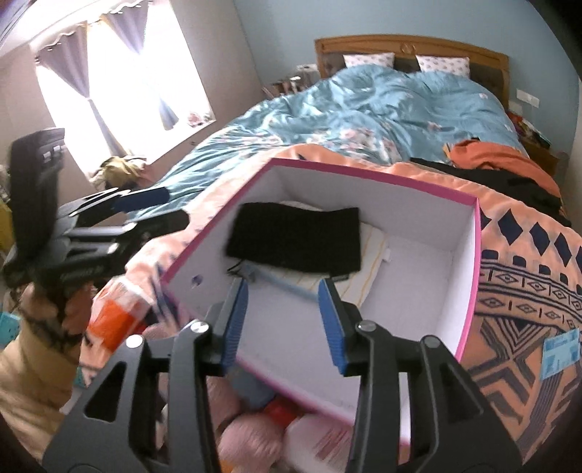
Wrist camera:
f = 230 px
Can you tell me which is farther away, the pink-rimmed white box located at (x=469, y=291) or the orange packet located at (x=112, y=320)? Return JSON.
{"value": "orange packet"}
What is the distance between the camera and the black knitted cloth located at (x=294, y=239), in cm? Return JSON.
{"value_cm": 29.6}
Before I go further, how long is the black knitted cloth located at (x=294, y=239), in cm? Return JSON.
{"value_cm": 17.1}
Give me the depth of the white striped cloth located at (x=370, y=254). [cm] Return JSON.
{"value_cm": 26.8}
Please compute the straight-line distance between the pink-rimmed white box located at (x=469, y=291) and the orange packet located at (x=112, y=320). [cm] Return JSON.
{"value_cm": 45.6}
